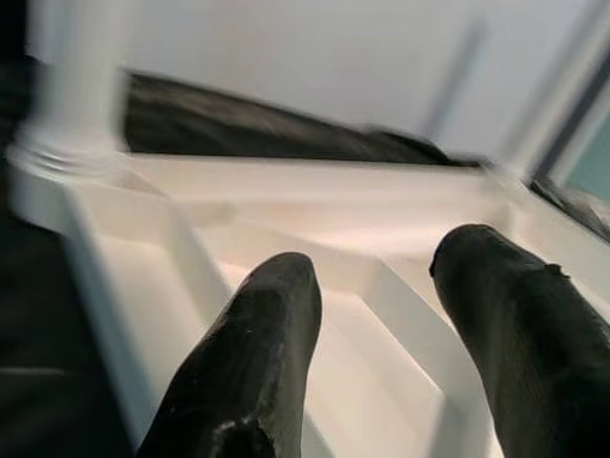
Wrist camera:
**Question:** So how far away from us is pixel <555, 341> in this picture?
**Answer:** approx. 6.2 cm

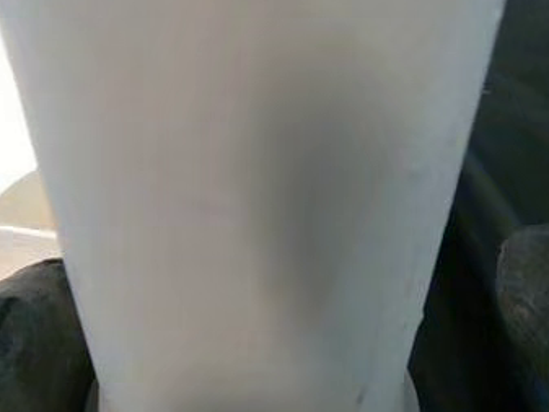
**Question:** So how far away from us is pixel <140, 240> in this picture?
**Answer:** approx. 5.5 cm

